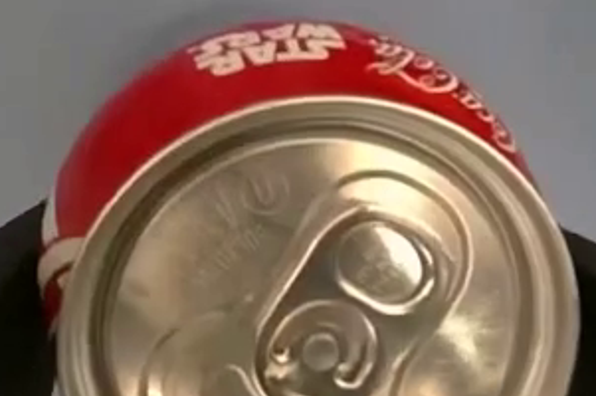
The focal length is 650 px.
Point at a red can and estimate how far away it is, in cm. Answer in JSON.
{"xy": [309, 278], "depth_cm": 6.9}
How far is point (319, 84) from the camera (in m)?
0.069
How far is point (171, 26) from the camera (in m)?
0.171
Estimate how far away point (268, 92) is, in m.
0.068
